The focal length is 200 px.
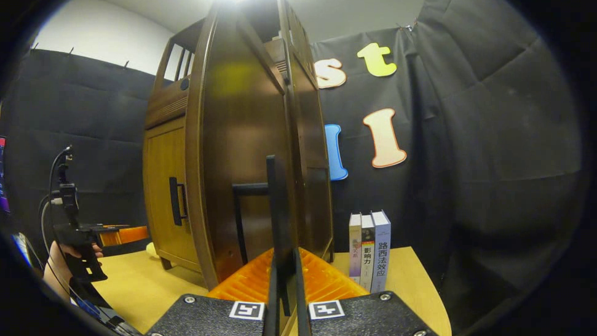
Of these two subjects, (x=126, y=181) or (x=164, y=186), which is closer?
(x=164, y=186)

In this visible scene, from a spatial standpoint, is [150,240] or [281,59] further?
[150,240]

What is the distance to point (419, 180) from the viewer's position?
73.4cm

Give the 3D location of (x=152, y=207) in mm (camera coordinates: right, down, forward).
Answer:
(-476, 153, 505)

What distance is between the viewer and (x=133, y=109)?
3.188 feet

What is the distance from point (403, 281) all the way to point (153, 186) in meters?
0.815

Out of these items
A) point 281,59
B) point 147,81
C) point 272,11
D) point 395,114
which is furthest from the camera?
point 147,81

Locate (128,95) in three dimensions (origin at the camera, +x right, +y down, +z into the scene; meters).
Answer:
(-1.220, -0.581, 0.927)

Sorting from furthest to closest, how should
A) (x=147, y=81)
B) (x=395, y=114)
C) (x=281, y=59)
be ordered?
(x=147, y=81), (x=395, y=114), (x=281, y=59)

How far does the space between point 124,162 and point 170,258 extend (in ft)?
3.002

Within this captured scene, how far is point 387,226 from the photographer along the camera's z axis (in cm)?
36.1

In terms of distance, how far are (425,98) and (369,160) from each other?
0.432 m

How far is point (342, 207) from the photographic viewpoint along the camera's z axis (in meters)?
0.876

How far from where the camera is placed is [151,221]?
50.8cm

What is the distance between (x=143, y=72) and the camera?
1028mm

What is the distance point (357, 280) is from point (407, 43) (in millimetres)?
1236

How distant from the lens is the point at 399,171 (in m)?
0.774

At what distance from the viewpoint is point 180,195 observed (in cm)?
43.2

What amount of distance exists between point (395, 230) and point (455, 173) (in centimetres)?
38.1

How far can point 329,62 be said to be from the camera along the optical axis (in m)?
0.955

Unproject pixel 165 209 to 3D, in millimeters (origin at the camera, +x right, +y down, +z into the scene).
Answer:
(-393, 146, 479)

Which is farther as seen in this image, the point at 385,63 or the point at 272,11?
the point at 385,63

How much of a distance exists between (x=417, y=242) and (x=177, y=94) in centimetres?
113.2
